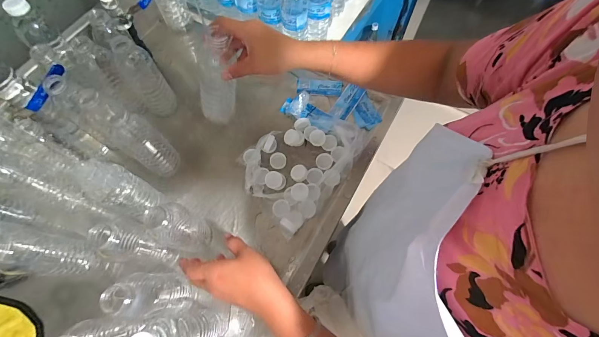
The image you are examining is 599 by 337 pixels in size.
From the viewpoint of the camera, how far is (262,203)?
523 mm

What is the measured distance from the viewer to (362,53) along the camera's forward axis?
0.404 m

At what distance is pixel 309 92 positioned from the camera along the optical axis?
2.021 feet

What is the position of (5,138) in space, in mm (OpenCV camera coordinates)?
(-430, -44, 422)

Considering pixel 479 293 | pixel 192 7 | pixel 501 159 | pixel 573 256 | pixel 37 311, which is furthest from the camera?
pixel 192 7

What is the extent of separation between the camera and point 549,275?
0.525ft

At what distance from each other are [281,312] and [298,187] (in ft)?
0.758

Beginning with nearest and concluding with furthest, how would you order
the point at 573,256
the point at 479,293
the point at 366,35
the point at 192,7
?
the point at 573,256 < the point at 479,293 < the point at 192,7 < the point at 366,35

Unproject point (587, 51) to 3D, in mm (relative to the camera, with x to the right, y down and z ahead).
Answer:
(205, -84, 205)

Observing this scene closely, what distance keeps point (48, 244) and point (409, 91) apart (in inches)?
27.01

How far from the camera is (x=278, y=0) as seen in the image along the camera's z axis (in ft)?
1.932

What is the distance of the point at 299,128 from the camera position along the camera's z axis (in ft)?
1.866

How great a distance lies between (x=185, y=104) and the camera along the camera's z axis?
31.74 inches

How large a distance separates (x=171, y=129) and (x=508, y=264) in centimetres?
61.4

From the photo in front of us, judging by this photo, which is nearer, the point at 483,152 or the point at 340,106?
the point at 483,152

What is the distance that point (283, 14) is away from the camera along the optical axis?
23.55 inches

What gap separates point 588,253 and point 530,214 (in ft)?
0.112

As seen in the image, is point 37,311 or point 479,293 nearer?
point 479,293

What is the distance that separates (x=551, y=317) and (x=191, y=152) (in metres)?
0.614

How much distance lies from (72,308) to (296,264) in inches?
14.15

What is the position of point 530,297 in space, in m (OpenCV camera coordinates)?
(0.132, 0.074, 0.165)

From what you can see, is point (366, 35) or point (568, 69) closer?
point (568, 69)

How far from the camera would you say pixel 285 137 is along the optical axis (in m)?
0.562
